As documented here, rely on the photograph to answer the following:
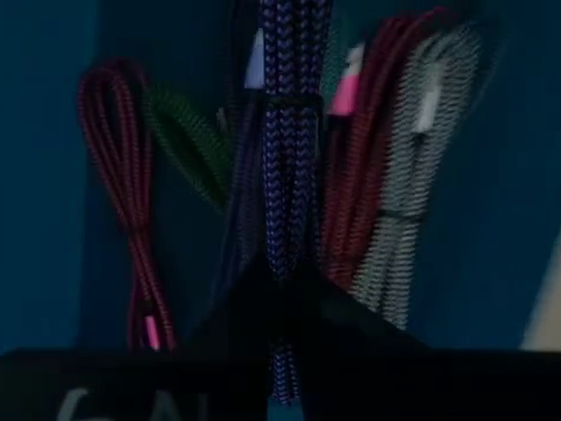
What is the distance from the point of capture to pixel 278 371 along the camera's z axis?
0.307 ft

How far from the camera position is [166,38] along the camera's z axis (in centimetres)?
15.5

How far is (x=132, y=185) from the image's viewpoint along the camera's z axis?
16.2 centimetres

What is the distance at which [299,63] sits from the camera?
0.090 metres

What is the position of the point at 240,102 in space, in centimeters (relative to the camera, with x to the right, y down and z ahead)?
(-1.7, -4.4, 15.4)

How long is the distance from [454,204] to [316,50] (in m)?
0.103

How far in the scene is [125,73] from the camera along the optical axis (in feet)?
0.510

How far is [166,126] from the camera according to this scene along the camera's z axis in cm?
15.4

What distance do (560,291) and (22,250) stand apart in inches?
10.21

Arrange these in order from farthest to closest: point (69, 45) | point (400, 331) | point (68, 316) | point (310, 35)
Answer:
point (68, 316), point (69, 45), point (310, 35), point (400, 331)

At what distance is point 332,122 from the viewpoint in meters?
0.151

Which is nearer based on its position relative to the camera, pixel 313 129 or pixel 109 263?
pixel 313 129

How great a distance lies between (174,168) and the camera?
16.7 cm

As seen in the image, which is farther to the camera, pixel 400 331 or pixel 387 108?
pixel 387 108

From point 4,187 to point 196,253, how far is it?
0.083m

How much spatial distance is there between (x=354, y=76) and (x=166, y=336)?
0.143 meters

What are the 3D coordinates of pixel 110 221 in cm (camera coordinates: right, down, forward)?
(-7.9, 0.5, 17.0)
